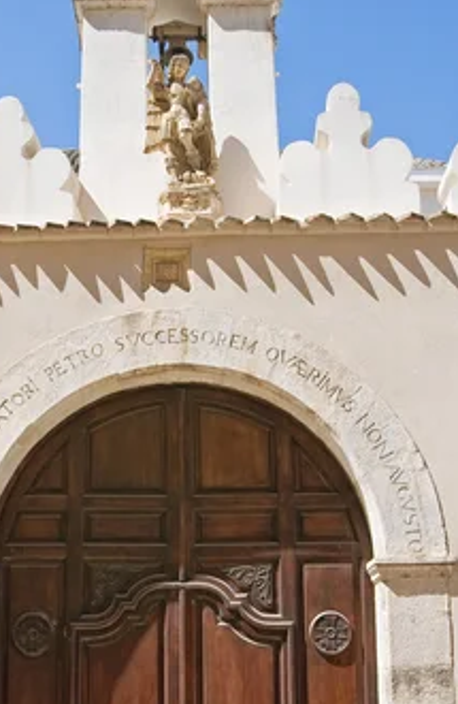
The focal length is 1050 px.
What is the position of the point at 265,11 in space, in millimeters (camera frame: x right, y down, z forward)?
(208, -1988, 6354)

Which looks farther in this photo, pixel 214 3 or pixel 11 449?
pixel 214 3

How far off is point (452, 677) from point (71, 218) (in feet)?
9.85

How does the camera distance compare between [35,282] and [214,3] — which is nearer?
[35,282]

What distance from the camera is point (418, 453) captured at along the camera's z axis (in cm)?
514

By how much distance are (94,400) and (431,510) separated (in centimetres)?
176

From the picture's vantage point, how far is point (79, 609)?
5.15m

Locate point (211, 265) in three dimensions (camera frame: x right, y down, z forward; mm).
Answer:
(-88, -436, 5389)

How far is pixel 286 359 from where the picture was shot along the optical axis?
5251 millimetres

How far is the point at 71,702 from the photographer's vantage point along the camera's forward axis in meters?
5.01

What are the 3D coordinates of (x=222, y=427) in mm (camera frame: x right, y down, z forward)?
(-33, 392, 5412)

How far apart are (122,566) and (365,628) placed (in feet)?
4.09

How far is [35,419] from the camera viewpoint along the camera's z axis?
5158 millimetres

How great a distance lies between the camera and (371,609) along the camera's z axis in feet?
16.9

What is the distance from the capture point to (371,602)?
203 inches

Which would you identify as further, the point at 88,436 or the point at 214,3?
the point at 214,3

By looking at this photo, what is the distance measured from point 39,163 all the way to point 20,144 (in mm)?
169

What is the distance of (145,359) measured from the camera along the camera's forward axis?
207 inches

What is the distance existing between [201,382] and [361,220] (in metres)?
1.14

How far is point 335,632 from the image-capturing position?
5101 mm

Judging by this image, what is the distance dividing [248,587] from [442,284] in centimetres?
181
